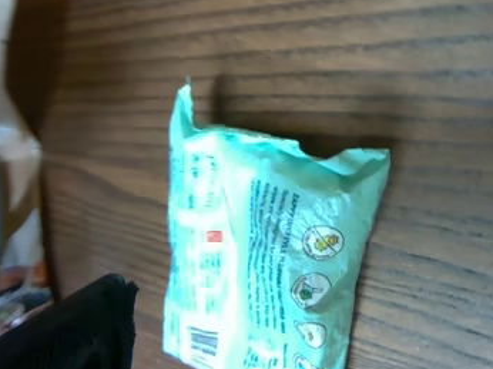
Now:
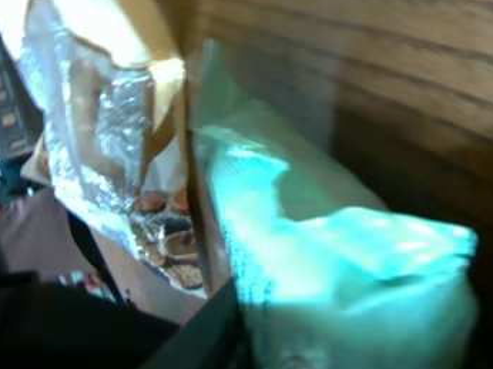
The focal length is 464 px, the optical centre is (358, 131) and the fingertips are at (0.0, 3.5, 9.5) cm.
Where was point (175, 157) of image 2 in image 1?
[34, 231]
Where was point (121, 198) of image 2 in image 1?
out of view
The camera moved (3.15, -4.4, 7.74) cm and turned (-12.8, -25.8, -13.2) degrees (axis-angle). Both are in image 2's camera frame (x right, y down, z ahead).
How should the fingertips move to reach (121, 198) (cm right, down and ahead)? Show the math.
Match in image 1: out of view, so can't triangulate
Depth ≈ 19.9 cm
Right of the camera = (x - centre x) * depth / focal length = (121 - 358) * 19.9 / 464 = -10.2 cm
Down from the camera = (y - centre y) * depth / focal length = (198 - 131) * 19.9 / 464 = 2.9 cm
Offset = (right, down, depth) - fingertips = (-10.2, 2.9, 19.9) - (0.0, 3.5, 9.5) = (-10.2, -0.6, 10.4) cm
Between the fingers? no
